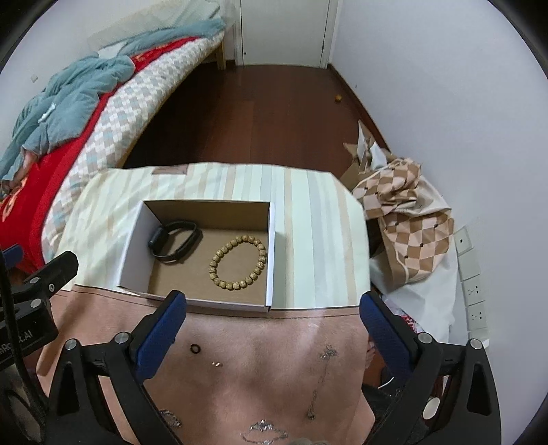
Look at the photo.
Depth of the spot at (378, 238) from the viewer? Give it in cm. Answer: Somewhere near 64.1 cm.
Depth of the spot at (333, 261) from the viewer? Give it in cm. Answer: Somewhere near 28.6 cm.
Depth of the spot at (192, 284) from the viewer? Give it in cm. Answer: Somewhere near 26.5 cm.
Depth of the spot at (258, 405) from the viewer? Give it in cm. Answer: Somewhere near 19.7 cm.
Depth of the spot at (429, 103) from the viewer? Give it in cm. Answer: Somewhere near 56.3 cm.
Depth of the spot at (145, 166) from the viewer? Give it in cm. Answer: Somewhere near 94.8 cm.
